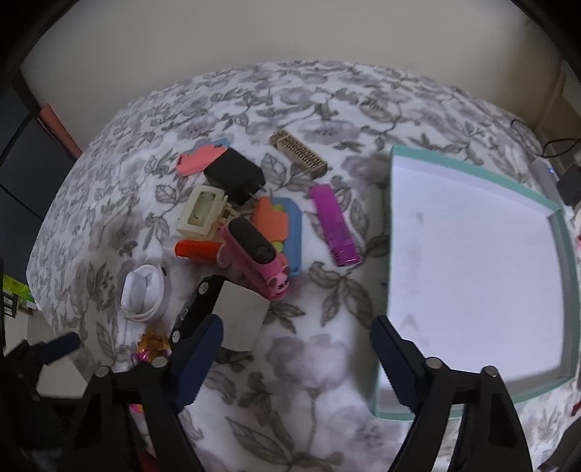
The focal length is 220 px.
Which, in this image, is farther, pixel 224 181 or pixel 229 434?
pixel 224 181

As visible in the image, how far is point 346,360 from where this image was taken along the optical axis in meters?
0.15

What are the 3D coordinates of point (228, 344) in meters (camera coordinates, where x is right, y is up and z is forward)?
(-0.043, -0.057, 0.133)

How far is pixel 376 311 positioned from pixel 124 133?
639 mm

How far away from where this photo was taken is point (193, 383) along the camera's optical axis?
7.3cm

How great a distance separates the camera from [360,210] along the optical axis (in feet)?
0.66

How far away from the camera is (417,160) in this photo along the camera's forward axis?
19.1 cm

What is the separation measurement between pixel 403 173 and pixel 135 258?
317 millimetres

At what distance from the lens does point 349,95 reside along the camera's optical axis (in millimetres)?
277

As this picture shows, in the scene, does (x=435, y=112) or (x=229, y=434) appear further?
(x=435, y=112)

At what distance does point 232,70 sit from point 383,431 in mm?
688

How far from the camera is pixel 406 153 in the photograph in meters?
0.19

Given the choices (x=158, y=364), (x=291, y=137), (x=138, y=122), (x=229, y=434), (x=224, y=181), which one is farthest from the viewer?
(x=138, y=122)

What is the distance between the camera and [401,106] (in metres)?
0.26

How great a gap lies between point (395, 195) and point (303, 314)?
0.14 m

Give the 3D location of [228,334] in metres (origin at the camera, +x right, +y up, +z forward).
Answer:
(-0.043, -0.051, 0.135)

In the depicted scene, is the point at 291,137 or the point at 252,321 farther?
the point at 291,137

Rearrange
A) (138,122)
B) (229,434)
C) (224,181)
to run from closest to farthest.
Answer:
1. (229,434)
2. (224,181)
3. (138,122)

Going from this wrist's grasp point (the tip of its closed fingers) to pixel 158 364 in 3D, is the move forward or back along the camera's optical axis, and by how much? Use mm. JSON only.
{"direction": "back", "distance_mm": 62}

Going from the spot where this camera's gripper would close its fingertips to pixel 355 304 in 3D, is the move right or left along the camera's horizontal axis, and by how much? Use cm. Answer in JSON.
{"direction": "right", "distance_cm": 4.7}

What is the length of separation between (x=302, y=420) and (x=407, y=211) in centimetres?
20.3

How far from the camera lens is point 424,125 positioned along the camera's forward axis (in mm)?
236

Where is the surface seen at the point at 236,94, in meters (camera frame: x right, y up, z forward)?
(-0.109, 0.303, 0.327)

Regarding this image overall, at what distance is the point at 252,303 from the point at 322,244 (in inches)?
3.17

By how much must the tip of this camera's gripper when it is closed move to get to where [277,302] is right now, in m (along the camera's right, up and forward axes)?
(-0.015, -0.001, 0.049)

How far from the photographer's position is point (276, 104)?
286 millimetres

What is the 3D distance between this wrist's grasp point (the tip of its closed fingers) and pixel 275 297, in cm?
4.1
